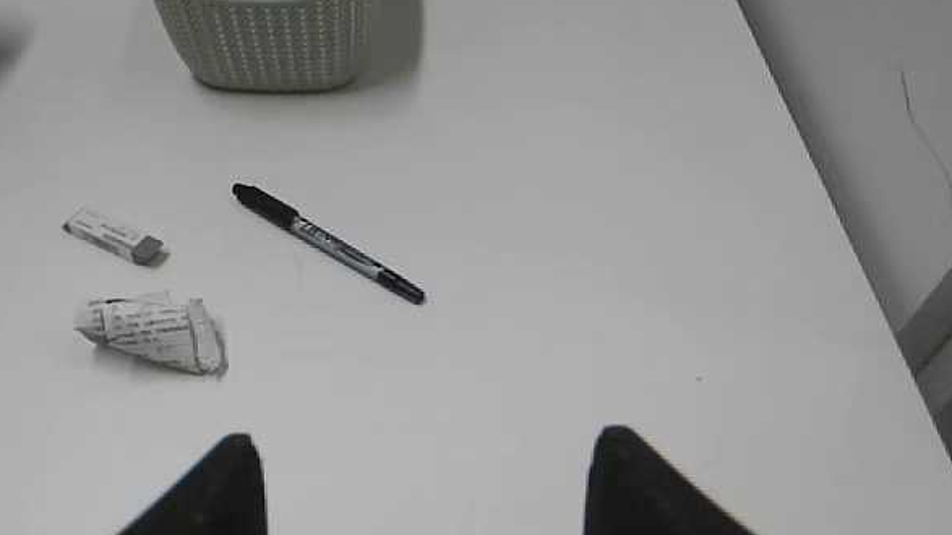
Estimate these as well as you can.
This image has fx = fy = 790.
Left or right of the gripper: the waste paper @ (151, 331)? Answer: Left
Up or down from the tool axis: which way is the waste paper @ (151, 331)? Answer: Down
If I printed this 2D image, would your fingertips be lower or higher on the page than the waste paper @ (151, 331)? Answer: Lower
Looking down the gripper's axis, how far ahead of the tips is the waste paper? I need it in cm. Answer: Roughly 25 cm
